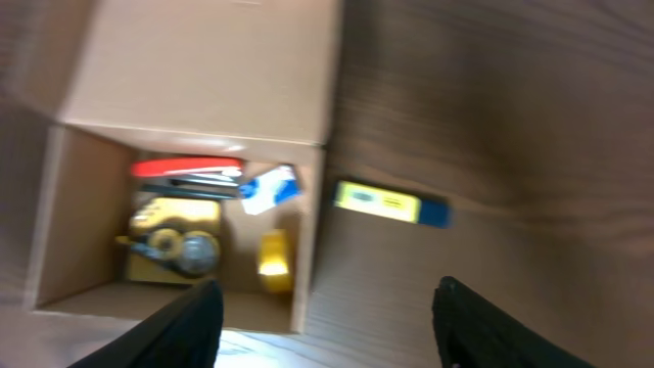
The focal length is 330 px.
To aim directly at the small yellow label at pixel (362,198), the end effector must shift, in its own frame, down.
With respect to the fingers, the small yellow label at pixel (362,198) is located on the right.
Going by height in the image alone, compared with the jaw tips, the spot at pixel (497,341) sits lower.
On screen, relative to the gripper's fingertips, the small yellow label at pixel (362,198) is higher.
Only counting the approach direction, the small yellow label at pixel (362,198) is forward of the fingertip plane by 214mm.
